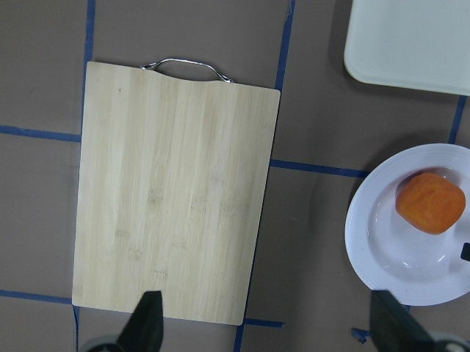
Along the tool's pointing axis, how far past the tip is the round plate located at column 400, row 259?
305 mm along the approach axis.
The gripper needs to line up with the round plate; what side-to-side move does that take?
212 mm right, roughly.
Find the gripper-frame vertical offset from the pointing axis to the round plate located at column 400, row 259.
Go 92 mm down.
